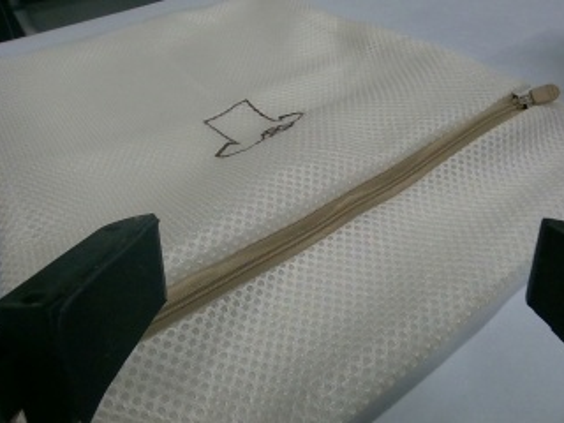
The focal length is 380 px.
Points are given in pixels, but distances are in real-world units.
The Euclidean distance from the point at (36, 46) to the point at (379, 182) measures 14.0 inches.
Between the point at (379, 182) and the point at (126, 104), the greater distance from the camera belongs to the point at (126, 104).
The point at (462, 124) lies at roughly 8.0 inches from the camera.
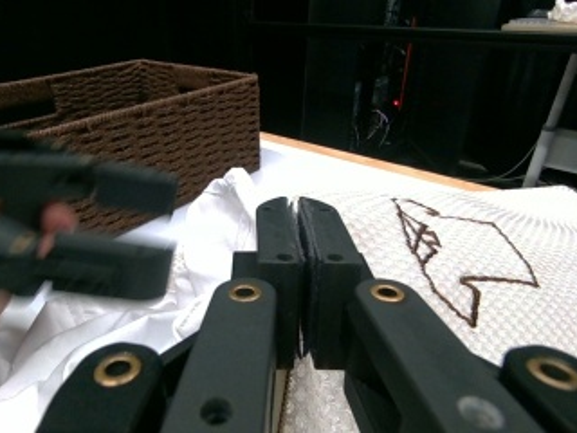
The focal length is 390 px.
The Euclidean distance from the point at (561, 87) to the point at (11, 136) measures 61.6 inches.
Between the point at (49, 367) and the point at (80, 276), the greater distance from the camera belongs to the point at (49, 367).
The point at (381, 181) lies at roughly 18.9 inches from the camera.
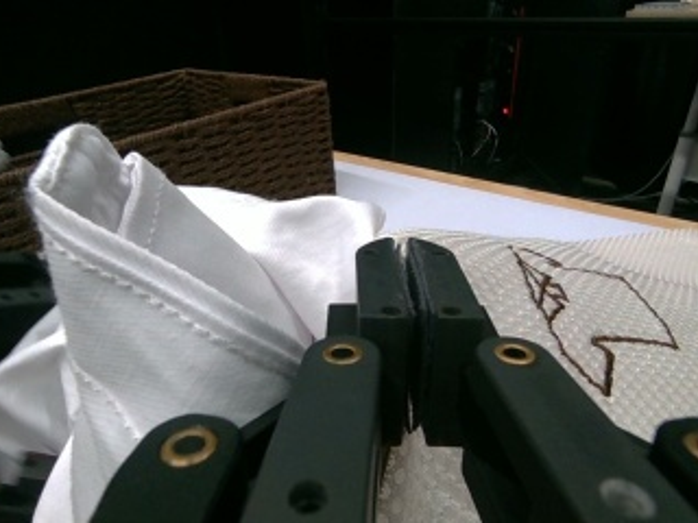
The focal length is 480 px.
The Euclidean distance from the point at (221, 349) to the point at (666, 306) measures 11.3 inches.
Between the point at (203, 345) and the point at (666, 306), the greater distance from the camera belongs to the point at (666, 306).
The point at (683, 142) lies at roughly 51.6 inches from the camera.
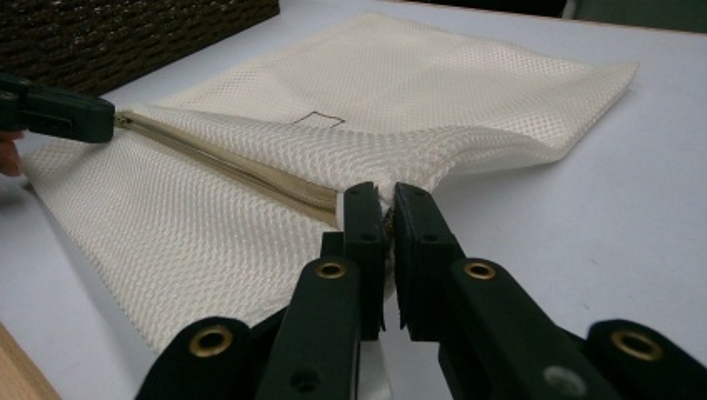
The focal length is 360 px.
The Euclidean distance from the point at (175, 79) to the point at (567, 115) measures 13.8 inches.
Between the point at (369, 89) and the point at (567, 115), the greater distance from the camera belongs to the point at (369, 89).
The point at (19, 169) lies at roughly 9.7 inches from the camera.
